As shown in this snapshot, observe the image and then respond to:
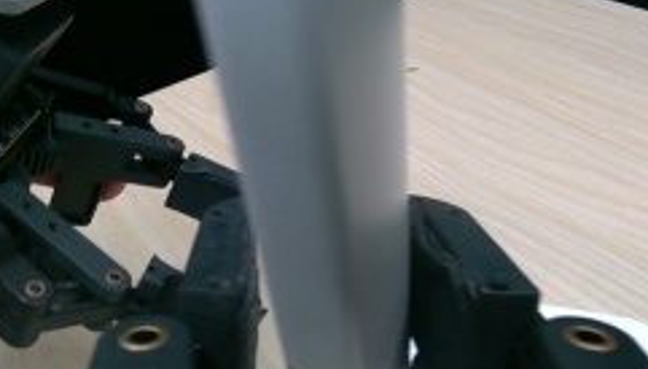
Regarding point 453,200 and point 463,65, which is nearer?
point 453,200

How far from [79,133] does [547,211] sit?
0.243m

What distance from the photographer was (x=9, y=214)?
0.163 meters

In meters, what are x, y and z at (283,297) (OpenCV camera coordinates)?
(-0.005, 0.014, 0.069)

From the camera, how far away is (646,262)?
293mm

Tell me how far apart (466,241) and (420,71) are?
0.387 meters

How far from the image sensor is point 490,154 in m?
0.369

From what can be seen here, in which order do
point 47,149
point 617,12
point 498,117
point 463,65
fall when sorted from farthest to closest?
point 617,12 → point 463,65 → point 498,117 → point 47,149

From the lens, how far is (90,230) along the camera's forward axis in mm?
330

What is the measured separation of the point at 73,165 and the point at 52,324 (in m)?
0.072

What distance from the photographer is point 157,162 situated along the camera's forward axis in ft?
0.741

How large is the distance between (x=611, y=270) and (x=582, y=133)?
0.120m

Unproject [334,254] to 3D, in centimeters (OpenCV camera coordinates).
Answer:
(0.1, 0.8, 6.4)

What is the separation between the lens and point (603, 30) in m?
0.497

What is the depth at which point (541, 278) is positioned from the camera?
287 millimetres

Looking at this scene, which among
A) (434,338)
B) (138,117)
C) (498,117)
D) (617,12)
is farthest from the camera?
(617,12)

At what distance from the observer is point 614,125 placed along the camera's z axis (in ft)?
1.269

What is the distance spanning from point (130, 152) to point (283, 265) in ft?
0.539

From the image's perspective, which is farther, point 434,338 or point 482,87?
point 482,87

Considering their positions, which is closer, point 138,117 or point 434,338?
point 434,338

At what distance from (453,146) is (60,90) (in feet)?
0.800

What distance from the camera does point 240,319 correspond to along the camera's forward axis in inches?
2.82

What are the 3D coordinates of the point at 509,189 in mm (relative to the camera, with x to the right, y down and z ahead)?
(104, 3, 340)
